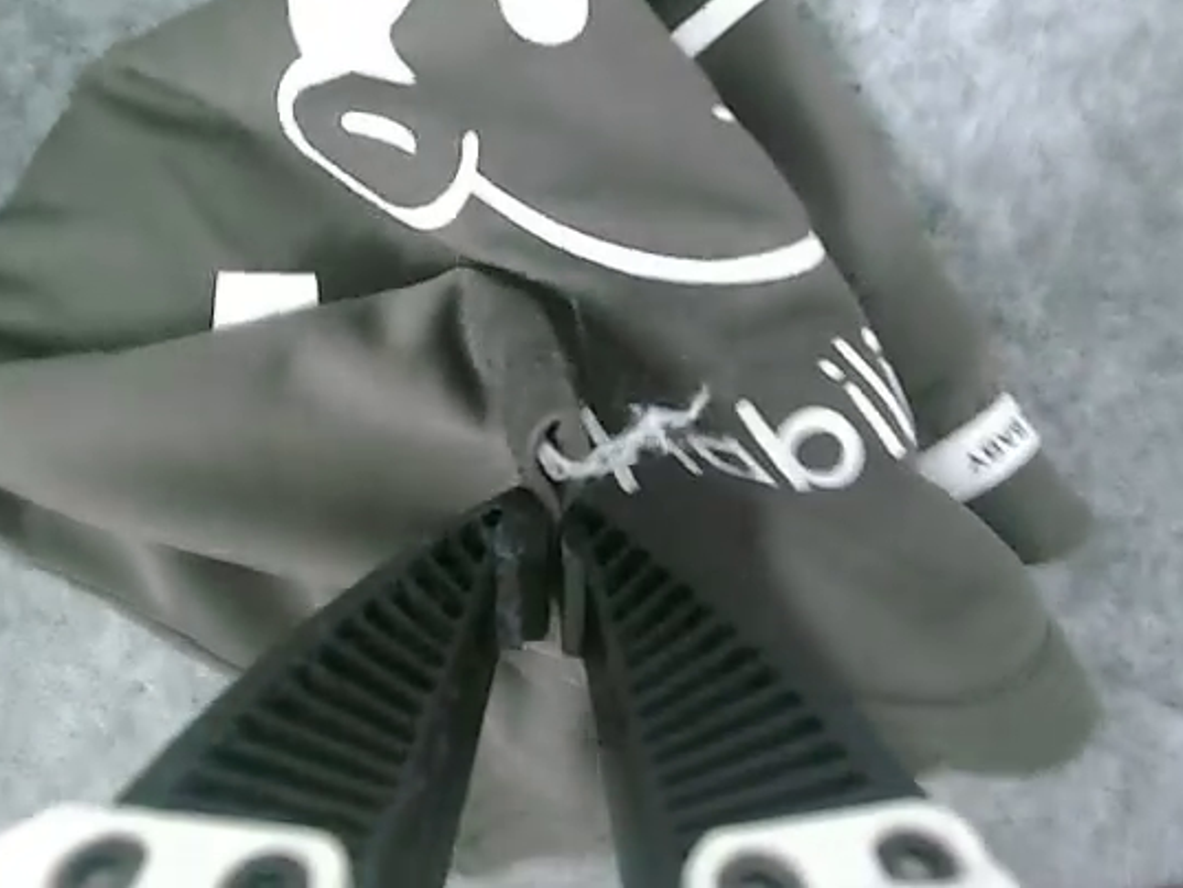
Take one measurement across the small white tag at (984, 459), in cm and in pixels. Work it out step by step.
True size ≈ 1.0 cm
Endpoints: (962, 429), (1000, 480)
Size in pixels = √((1000 − 962)² + (480 − 429)²) = 64 px
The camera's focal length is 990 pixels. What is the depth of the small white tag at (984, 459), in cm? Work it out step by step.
Distance from the camera = focal length × true size ÷ size in pixels = 990 × 1.0 ÷ 64 = 15.5 cm
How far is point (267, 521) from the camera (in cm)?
14.4
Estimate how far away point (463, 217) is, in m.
0.14
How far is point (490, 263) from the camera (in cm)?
14.0
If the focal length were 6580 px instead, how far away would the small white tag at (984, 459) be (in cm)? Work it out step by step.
Distance from the camera = focal length × true size ÷ size in pixels = 6580 × 1.0 ÷ 64 = 102.8 cm
